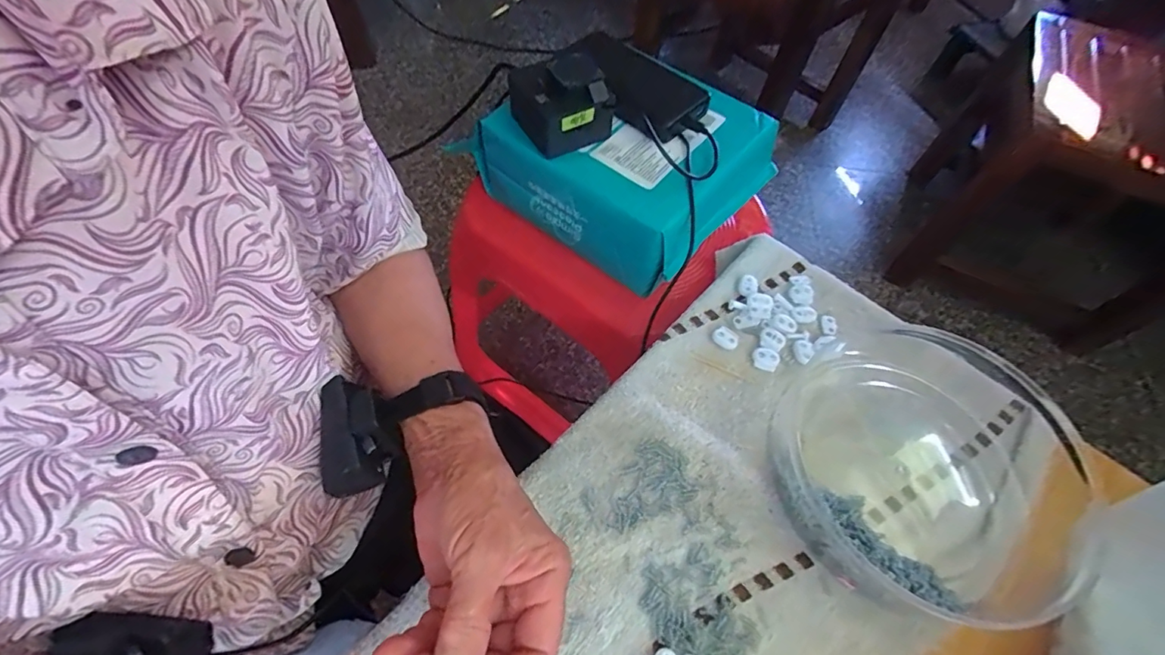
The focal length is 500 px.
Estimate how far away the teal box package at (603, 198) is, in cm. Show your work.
Endpoints: (448, 149), (774, 149)
Physical span: about 34.5 cm
Span in the image = 774 - 448 = 326 px
Distance = focal length * physical span / span in the image = 500 * 34.5 / 326 = 52.9 cm
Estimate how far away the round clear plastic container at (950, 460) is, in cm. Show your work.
Endpoints: (774, 477), (1091, 477)
Physical span: about 22.9 cm
Span in the image = 1091 - 774 = 317 px
Distance = focal length * physical span / span in the image = 500 * 22.9 / 317 = 36.1 cm
